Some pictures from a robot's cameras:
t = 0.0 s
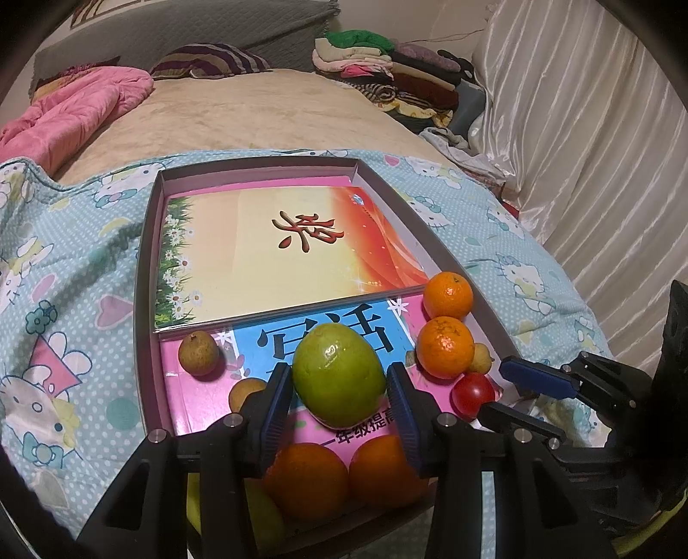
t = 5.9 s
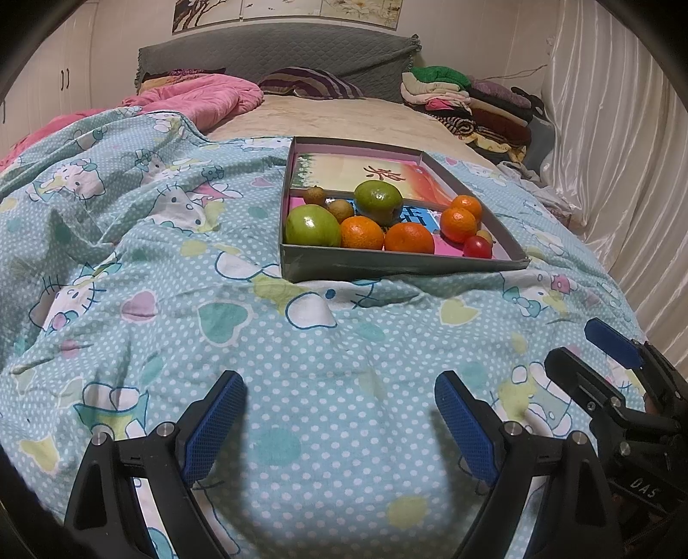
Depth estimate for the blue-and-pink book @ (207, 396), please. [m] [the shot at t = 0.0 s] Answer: 0.125
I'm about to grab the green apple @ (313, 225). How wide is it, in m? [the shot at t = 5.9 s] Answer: 0.040
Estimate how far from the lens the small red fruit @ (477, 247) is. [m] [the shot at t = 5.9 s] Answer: 0.220
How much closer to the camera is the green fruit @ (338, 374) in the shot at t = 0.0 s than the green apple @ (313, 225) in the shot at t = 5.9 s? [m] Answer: 0.074
